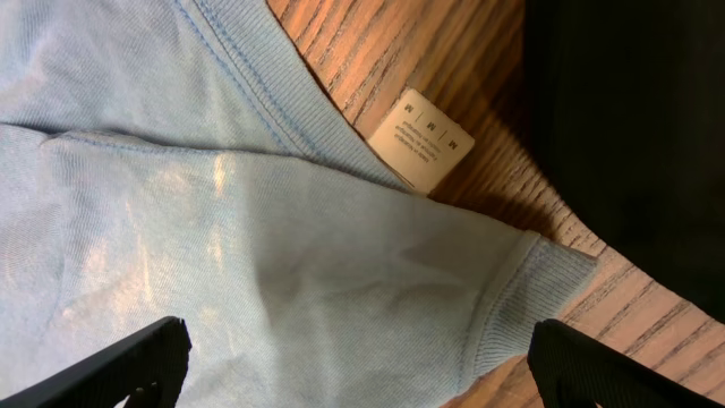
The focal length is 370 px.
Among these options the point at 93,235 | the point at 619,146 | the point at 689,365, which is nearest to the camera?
the point at 619,146

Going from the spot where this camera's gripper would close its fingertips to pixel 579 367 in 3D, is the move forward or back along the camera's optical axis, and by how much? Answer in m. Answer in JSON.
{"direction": "back", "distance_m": 0.020}

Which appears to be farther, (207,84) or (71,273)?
(71,273)

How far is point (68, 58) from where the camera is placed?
12.4 centimetres

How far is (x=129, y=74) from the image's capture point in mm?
122

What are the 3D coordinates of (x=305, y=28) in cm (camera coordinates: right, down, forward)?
(-1.6, -5.2, 11.0)

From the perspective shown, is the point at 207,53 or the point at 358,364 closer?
the point at 207,53

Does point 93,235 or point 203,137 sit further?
point 93,235

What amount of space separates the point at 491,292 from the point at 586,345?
0.153 feet

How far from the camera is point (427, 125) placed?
11.2 centimetres

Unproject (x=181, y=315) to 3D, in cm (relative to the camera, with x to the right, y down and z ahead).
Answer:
(-7.3, 4.6, 15.1)

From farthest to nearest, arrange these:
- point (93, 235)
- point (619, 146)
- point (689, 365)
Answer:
point (93, 235)
point (689, 365)
point (619, 146)

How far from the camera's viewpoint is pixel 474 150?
11.2 centimetres

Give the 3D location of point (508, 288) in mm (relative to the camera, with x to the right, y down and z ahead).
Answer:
(48, 28, 119)

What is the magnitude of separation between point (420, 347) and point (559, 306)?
50 millimetres

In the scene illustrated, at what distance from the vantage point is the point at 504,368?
134 millimetres

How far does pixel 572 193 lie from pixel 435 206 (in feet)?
0.13

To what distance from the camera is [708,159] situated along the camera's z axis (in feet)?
0.33

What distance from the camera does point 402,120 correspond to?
113 mm

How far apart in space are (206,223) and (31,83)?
7.9 cm

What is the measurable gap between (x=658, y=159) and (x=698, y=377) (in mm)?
80

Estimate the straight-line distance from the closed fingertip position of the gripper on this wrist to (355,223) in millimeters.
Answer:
41

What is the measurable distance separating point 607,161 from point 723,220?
3.7 cm

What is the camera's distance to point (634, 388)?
0.198 ft

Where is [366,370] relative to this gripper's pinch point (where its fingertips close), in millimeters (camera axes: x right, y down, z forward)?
(3, 31, 49)

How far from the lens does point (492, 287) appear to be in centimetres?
12.1

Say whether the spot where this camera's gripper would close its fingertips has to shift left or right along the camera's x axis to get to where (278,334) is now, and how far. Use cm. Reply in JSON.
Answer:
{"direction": "left", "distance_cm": 3.2}
